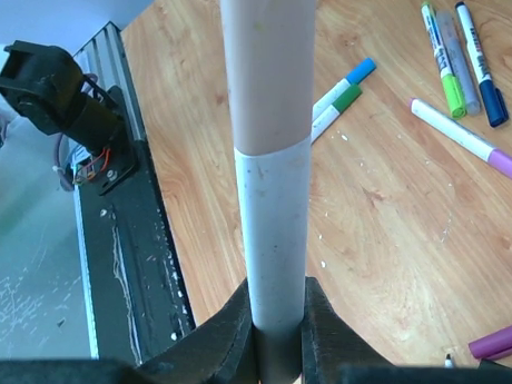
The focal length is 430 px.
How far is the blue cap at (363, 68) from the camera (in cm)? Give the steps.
Real span ≈ 2.9 cm
Edges: (350, 81), (372, 61)
Apparent span = √((372 - 350)² + (81 - 61)²) = 30 px
Depth = focal length · real span / apparent span = 430 · 2.9 / 30 = 41.6 cm
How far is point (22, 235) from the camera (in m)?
0.633
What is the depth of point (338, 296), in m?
0.347
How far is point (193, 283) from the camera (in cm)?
43.0
